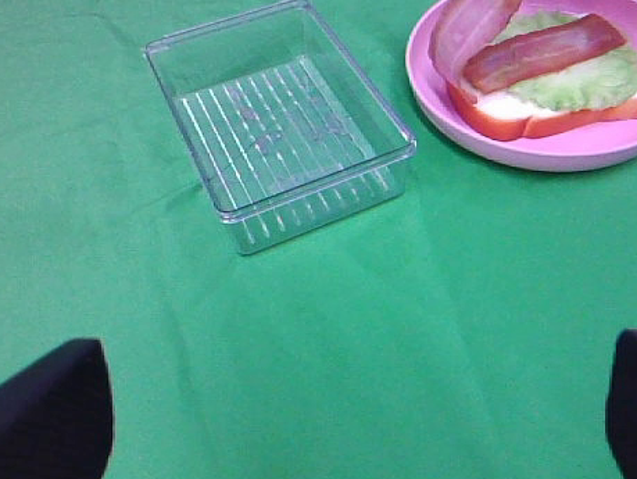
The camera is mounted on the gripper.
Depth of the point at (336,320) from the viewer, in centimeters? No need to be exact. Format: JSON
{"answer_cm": 41}
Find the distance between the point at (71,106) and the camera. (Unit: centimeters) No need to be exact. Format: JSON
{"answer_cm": 55}
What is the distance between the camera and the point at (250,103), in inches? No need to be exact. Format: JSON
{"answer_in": 21}
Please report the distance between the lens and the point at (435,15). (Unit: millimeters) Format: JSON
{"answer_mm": 537}
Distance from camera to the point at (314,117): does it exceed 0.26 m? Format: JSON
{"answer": true}
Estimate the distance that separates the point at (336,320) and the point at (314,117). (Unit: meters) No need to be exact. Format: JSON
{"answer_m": 0.18}
